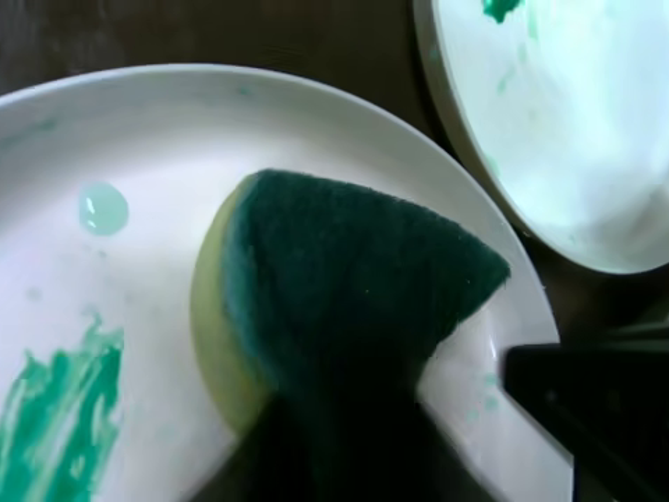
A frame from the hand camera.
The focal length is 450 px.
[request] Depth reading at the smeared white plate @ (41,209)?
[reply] Approx. 8.9 centimeters.
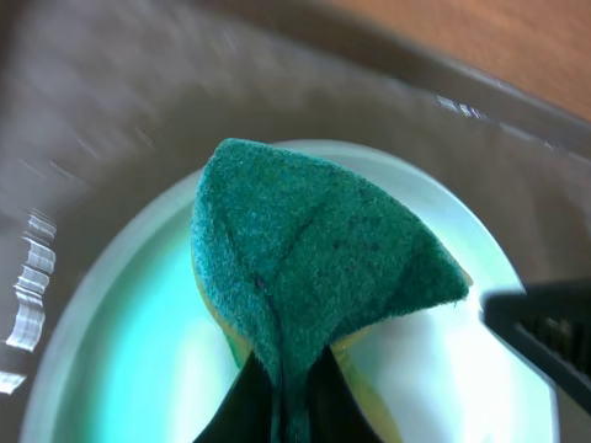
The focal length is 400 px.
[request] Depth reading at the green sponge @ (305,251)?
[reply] Approx. 9.0 centimeters.
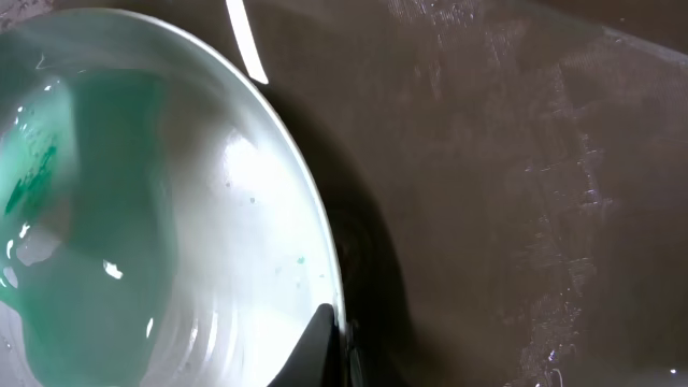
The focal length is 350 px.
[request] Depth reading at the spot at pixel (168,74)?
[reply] Approx. 11.3 centimeters.
